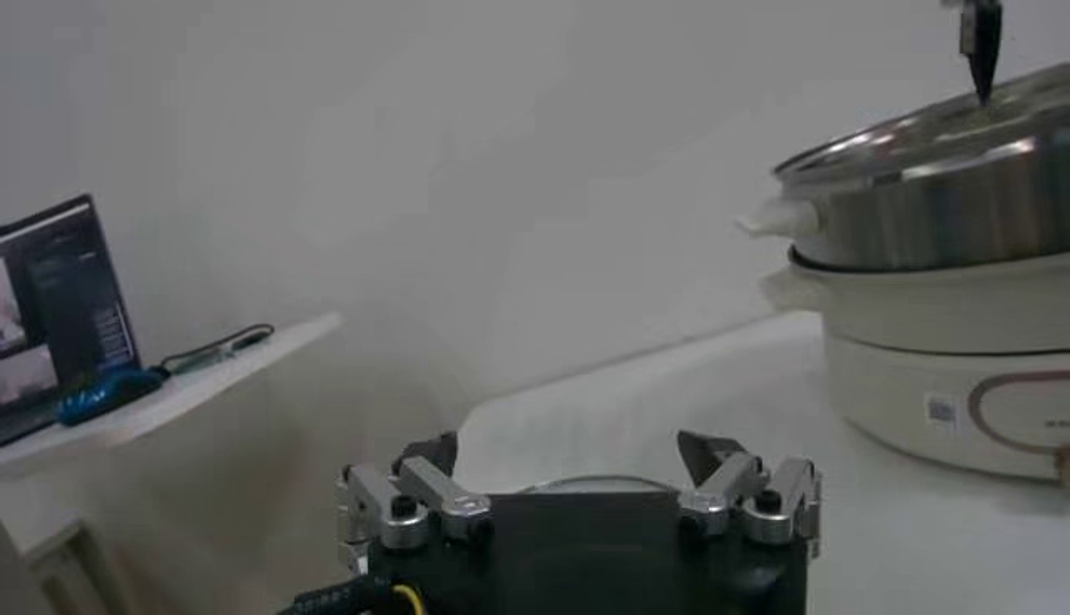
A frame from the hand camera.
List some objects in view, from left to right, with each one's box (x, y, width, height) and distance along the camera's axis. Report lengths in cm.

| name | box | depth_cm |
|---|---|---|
| laptop | [0, 196, 140, 249] | 70.1 |
| blue computer mouse | [57, 369, 107, 57] | 51.6 |
| stainless steel steamer pot | [739, 64, 331, 208] | 29.4 |
| white electric pot | [762, 254, 308, 100] | 29.7 |
| white electric pot | [826, 336, 244, 147] | 31.7 |

